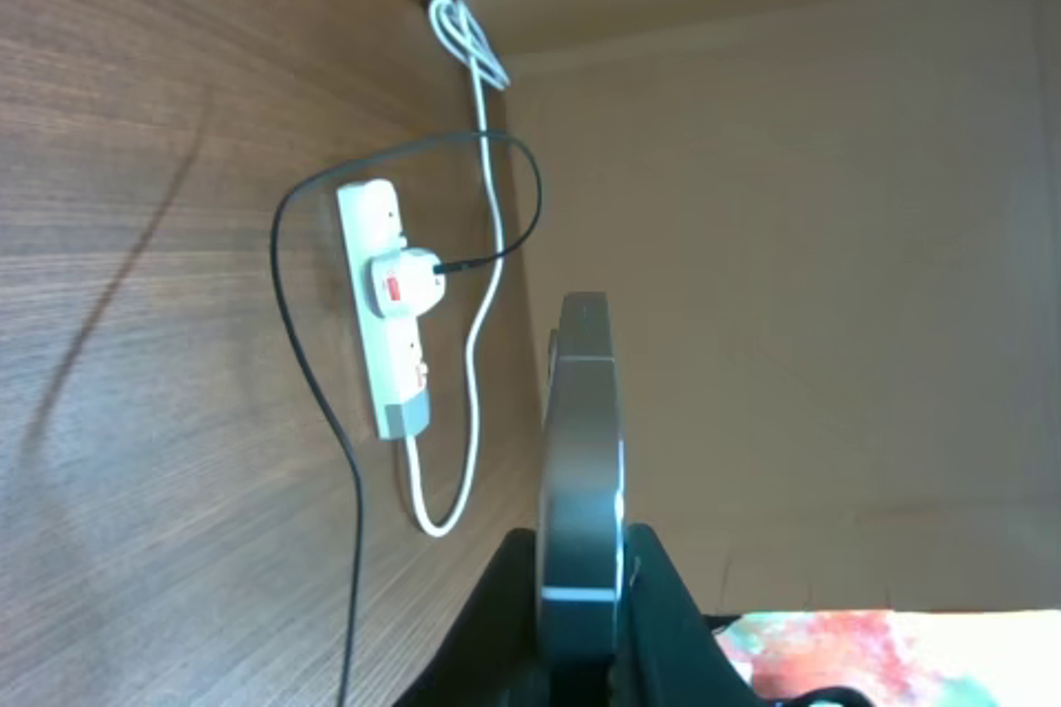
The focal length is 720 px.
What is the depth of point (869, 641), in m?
2.330
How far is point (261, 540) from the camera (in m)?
0.423
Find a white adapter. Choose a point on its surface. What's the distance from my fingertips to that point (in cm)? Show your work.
Where the fingertips would meet: at (571, 564), depth ≈ 9.5 cm
White adapter: at (396, 286), depth ≈ 52.2 cm
Ahead = object depth - fingertip depth = 52.2 - 9.5 = 42.7 cm
Right of the fingertips ≈ -13.1 cm
Down from the fingertips ≈ -5.2 cm
Total distance = √(ahead² + right² + down²) = √(42.7² + (-13.1)² + (-5.2)²) = 45.0 cm
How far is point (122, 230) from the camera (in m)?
0.347
